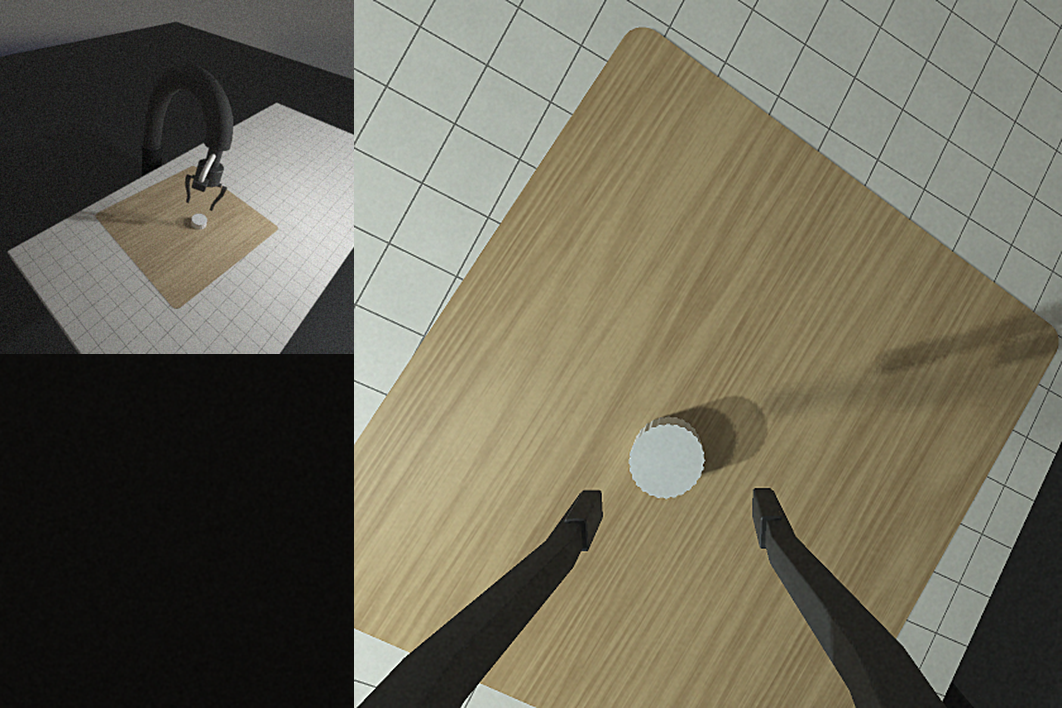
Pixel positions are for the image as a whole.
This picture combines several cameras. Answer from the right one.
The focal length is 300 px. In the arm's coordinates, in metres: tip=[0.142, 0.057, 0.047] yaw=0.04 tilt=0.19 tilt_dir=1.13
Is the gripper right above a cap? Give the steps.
Cap: at (666, 458)
Going straight down, the gripper lands at: (676, 452)
Offset right in the picture ≈ -0.006 m
Offset up in the picture ≈ -0.004 m
Picture right, in the arm's axes = (cos(yaw), sin(yaw)) = (cos(0.04), sin(0.04)) = (0.999, 0.040)
Picture up, in the arm's axes = (-sin(yaw), cos(yaw)) = (-0.040, 0.999)
Move = offset right · picture right + offset up · picture up = -0.006 · (0.999, 0.040) + (-0.004) · (-0.040, 0.999) = (-0.006, -0.004) m
Target = tip + move = (0.142, 0.057) + (-0.006, -0.004) = (0.136, 0.053) m
Distance to move = √((-0.006)² + (-0.004)²) = 0.007 m
Lined up (within 0.02 m)? 0.007 < 0.02, so yes
